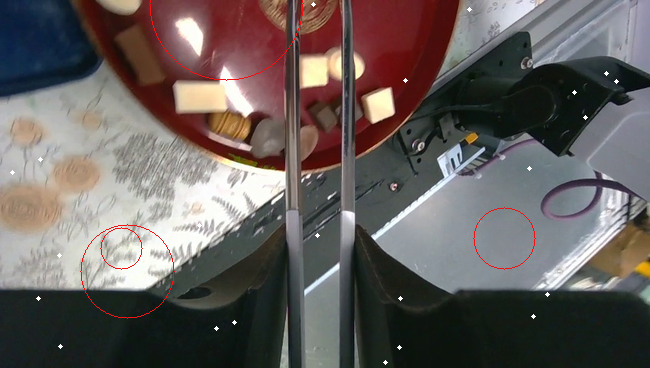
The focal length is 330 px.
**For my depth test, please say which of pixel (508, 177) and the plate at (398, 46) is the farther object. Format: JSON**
{"value": "pixel (508, 177)"}

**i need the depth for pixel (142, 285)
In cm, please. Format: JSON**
{"value_cm": 29.7}

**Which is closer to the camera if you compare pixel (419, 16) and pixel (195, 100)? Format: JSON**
{"value": "pixel (195, 100)"}

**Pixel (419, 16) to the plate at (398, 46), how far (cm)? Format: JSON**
{"value_cm": 3.5}

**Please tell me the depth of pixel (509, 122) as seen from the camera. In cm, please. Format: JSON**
{"value_cm": 29.7}

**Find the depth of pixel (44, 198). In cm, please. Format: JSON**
{"value_cm": 23.9}

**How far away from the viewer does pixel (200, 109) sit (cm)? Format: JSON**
{"value_cm": 24.5}

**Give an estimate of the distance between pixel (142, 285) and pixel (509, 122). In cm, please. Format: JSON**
{"value_cm": 36.5}

